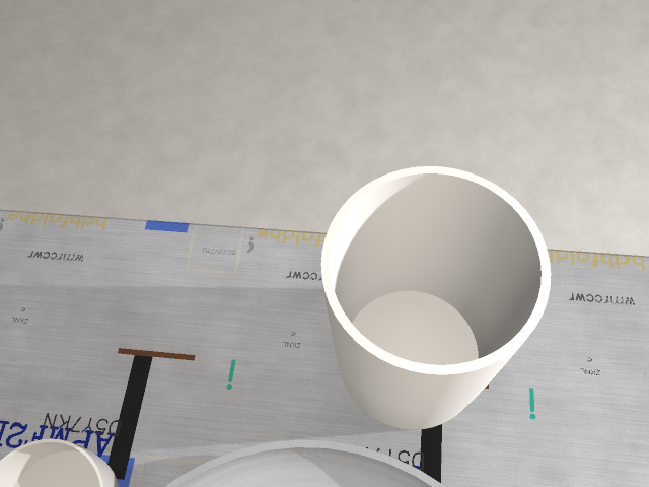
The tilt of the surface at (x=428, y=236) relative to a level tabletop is 89 degrees.
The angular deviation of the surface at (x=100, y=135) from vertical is 90 degrees.
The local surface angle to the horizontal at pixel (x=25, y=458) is 87 degrees.
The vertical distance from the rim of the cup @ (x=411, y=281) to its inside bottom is 11.9cm.
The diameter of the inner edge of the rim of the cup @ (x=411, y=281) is 7.4cm.
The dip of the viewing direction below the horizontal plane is 64 degrees.
